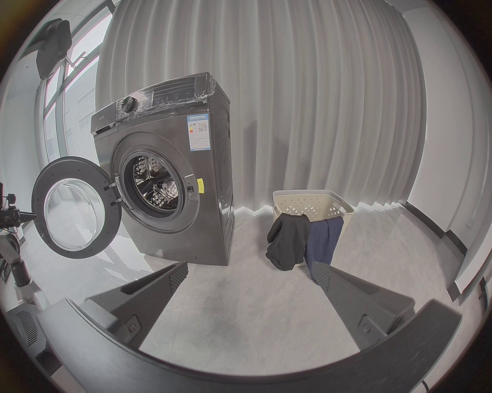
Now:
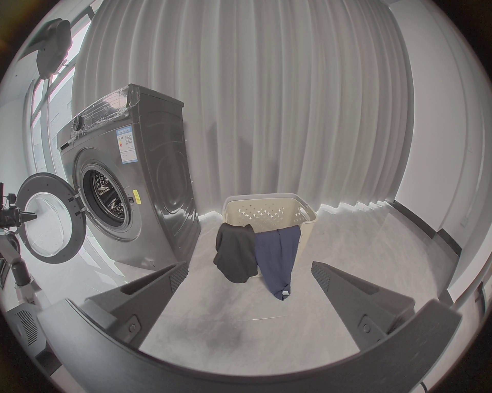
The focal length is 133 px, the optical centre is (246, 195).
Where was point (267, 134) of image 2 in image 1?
[301, 136]
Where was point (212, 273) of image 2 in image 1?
[254, 264]
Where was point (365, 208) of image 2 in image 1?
[381, 208]
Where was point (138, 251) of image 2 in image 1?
[182, 243]
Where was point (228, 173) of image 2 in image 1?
[263, 170]
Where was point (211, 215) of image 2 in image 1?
[242, 210]
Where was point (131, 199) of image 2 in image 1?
[191, 189]
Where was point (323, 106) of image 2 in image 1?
[350, 112]
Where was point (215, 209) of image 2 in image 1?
[246, 205]
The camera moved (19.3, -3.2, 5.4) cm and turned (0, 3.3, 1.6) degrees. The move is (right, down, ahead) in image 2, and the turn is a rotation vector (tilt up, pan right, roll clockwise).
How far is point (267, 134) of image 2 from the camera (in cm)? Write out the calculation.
Match in image 1: (301, 136)
Lens distortion: too large to triangulate
Depth by eye ~ 85.3 cm
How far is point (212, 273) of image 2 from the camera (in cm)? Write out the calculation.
Match in image 1: (254, 264)
Lens distortion: too large to triangulate
Depth by eye ~ 62.9 cm
